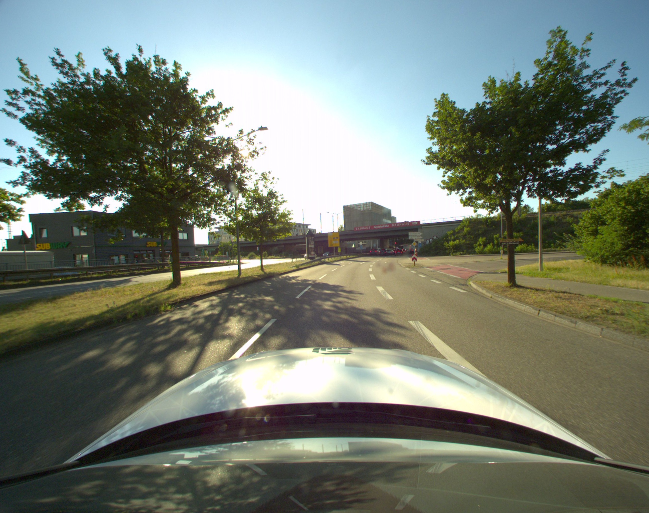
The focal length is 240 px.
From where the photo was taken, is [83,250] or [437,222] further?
[437,222]

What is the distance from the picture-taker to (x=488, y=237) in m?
43.3

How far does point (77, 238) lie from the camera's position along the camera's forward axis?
89.9ft

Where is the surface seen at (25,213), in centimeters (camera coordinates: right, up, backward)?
(-1580, 216, -1265)

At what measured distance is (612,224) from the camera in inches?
580

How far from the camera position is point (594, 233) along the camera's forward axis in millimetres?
15650

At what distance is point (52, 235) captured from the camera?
27.5m

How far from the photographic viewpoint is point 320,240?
77351 millimetres

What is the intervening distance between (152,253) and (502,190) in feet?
138

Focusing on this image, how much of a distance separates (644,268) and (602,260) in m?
3.13

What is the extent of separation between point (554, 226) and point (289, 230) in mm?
44785

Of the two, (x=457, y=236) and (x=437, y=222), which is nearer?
(x=457, y=236)

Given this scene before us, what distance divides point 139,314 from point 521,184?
1240 cm

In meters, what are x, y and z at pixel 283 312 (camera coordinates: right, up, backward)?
(-1.22, -1.52, -6.48)

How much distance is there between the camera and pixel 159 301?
6.97 metres

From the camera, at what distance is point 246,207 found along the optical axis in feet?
66.2

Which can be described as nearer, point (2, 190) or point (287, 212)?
point (2, 190)

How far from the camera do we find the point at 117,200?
391 inches

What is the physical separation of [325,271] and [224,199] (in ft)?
31.9

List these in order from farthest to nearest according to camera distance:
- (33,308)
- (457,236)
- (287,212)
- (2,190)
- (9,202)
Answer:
1. (457,236)
2. (287,212)
3. (9,202)
4. (2,190)
5. (33,308)

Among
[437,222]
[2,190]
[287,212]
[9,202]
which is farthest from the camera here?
[437,222]

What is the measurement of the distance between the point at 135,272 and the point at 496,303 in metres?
25.2

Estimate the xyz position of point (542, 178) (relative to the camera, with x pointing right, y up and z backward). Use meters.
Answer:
(6.51, 2.30, -7.40)
